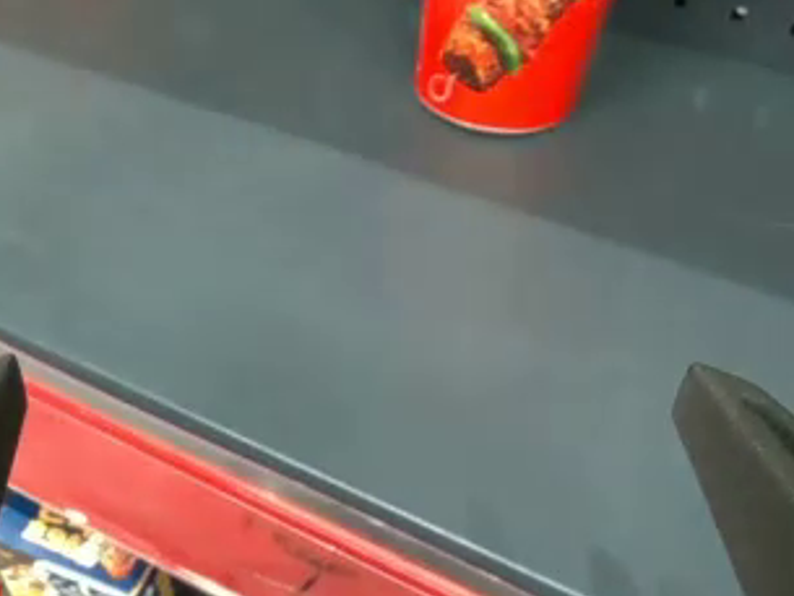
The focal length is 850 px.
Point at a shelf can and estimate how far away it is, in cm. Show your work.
Position in the image: (521, 24)
Edge pixels: (420, 39), (594, 39)
Apparent size = 594 - 420 = 174 px
Physical size ≈ 6.8 cm
Distance = focal length · physical size / apparent size = 850 · 6.8 / 174 = 33.2 cm
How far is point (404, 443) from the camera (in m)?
0.272
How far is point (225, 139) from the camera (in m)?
0.360
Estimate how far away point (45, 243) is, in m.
0.317
